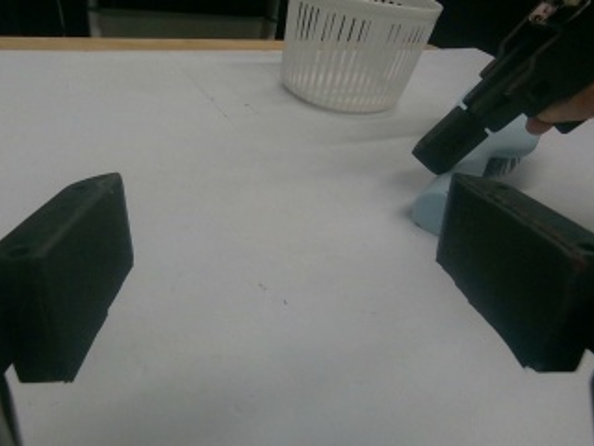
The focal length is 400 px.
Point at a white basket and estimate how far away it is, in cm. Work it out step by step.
Position in the image: (353, 39)
Endpoints: (283, 55), (418, 55)
Apparent span = 418 - 283 = 135 px
Physical span ≈ 12.1 cm
Depth = focal length * physical span / apparent span = 400 * 12.1 / 135 = 35.9 cm
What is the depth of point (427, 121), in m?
0.40
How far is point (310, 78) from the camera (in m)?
0.36
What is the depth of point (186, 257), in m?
0.20
